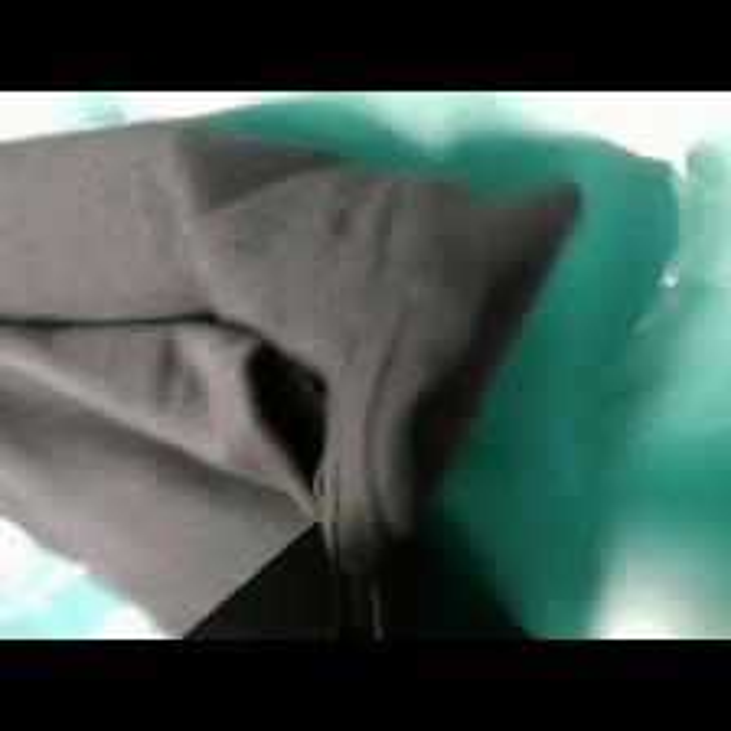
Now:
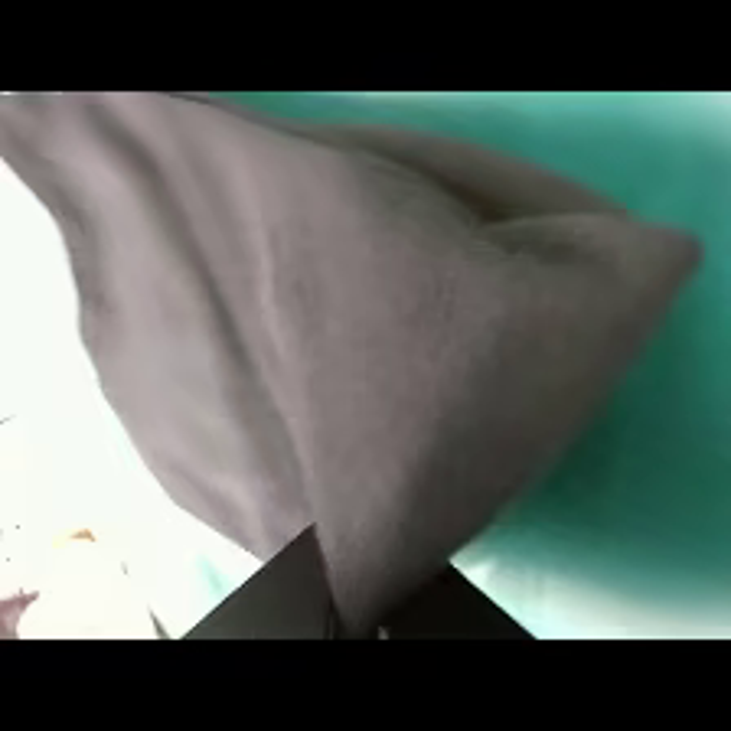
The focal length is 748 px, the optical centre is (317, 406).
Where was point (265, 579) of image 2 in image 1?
on the gripper
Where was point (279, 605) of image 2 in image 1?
on the gripper
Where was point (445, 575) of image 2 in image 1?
on the gripper
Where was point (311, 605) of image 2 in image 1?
on the gripper
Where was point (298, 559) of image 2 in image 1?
on the gripper
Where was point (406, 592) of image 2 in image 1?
on the gripper
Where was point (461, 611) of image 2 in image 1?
on the gripper
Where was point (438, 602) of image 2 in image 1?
on the gripper
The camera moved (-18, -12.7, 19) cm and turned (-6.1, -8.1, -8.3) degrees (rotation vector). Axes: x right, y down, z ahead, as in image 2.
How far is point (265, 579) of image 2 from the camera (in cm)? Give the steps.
Same point in image 1: it moves with the camera, so can't triangulate
Depth ≈ 12.2 cm
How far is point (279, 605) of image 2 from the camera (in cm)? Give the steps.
Same point in image 1: it moves with the camera, so can't triangulate
Depth ≈ 11.3 cm
